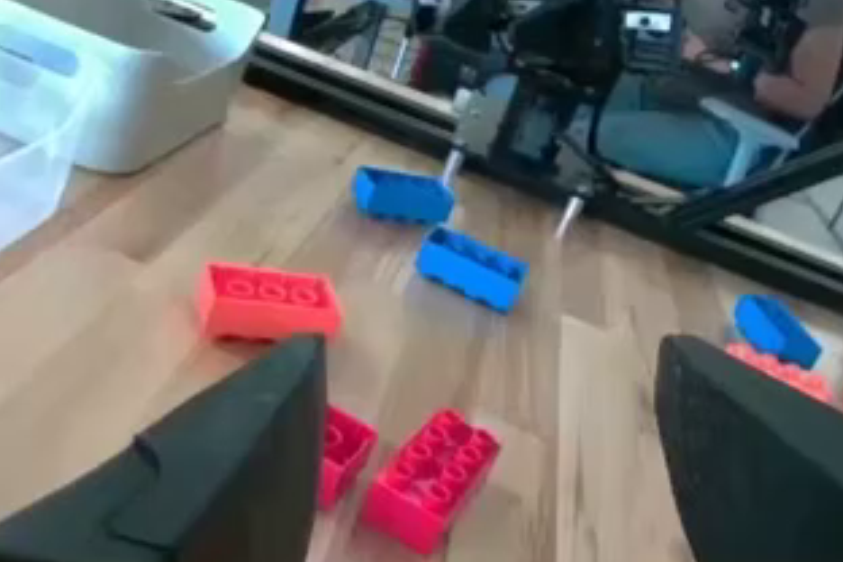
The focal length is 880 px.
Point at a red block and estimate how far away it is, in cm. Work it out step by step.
Location: (425, 487)
Opposite edges: (395, 455), (466, 504)
Size in the image = sqrt((466 - 395)**2 + (504 - 455)**2) = 86 px
Physical size ~ 3.3 cm
Distance = focal length * physical size / size in the image = 880 * 3.3 / 86 = 33.8 cm
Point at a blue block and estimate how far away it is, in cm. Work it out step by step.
Location: (460, 263)
Opposite edges: (424, 246), (517, 289)
Size in the image = sqrt((517 - 424)**2 + (289 - 246)**2) = 102 px
Physical size ~ 6.2 cm
Distance = focal length * physical size / size in the image = 880 * 6.2 / 102 = 53.5 cm
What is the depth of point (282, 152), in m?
0.63
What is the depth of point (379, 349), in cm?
44.5
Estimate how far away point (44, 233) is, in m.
0.43
